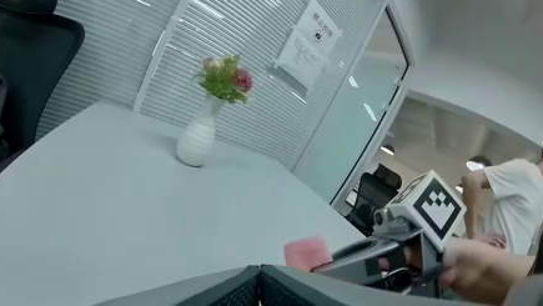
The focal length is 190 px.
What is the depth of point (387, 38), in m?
1.438
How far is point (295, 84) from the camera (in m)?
1.111
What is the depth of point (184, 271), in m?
0.218
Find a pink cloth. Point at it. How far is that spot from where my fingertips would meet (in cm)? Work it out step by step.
Where the fingertips would meet: at (278, 259), depth ≈ 11.0 cm
Pink cloth: at (306, 252), depth ≈ 21.0 cm
Forward = object depth - fingertip depth = 21.0 - 11.0 = 10.0 cm
Right of the fingertips ≈ 4.0 cm
Down from the fingertips ≈ 4.2 cm
Distance = √(forward² + right² + down²) = √(10.0² + 4.0² + 4.2²) = 11.6 cm
